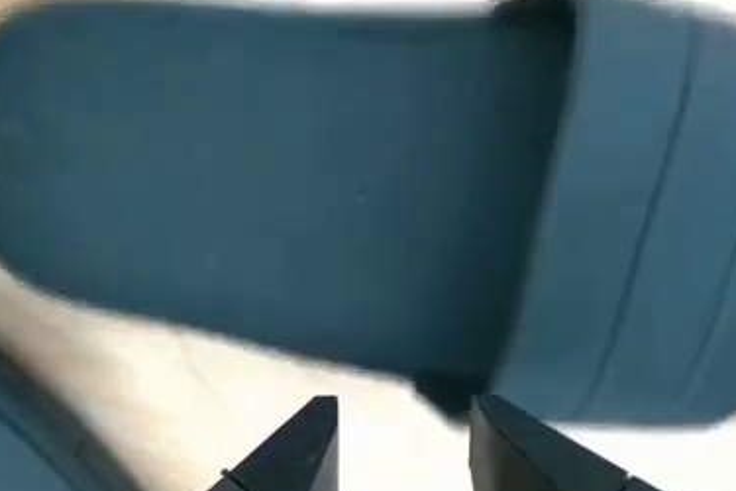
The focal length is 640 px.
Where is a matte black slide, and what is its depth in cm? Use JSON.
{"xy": [579, 199], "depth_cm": 12.1}
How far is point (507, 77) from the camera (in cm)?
13.4
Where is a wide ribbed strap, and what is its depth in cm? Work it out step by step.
Pixel: (715, 124)
Endpoints: (653, 419), (725, 23)
Span in the image = √((725 − 653)² + (419 − 23)²) = 402 px
Physical span ≈ 8.3 cm
Depth = focal length × physical span / span in the image = 640 × 8.3 / 402 = 13.2 cm
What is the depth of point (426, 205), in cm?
14.6
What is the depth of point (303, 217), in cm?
15.1
